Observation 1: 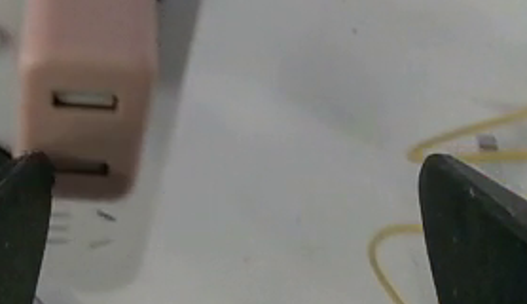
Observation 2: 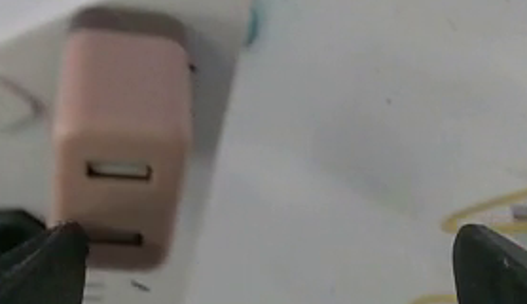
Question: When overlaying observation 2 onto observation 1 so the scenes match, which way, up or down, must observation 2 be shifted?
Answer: up

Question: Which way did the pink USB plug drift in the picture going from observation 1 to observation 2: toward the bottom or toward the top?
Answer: toward the bottom

